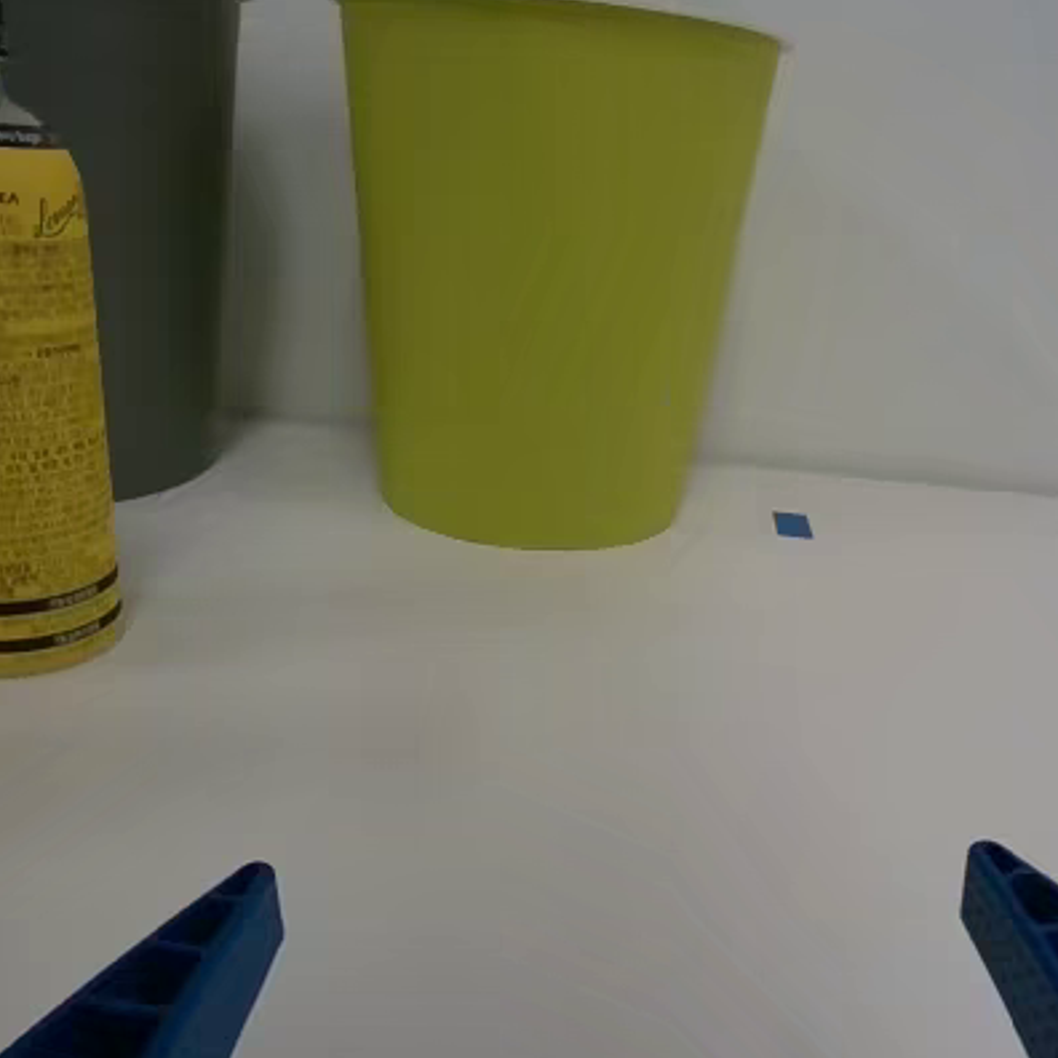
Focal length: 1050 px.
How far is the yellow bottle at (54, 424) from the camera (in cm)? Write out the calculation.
Physical size ≈ 16.6 cm
Edge pixels: (54, 142), (54, 669)
Size in pixels = 669 - 142 = 527 px
Depth = focal length * physical size / size in pixels = 1050 * 16.6 / 527 = 33.1 cm
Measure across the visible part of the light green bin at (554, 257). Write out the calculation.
Physical size ≈ 16.9 cm
Edge pixels: (363, 258), (730, 286)
Size in pixels = sqrt((730 - 363)^2 + (286 - 258)^2) = 368 px
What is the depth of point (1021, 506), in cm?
63.8
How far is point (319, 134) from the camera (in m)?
0.588
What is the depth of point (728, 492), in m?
0.603
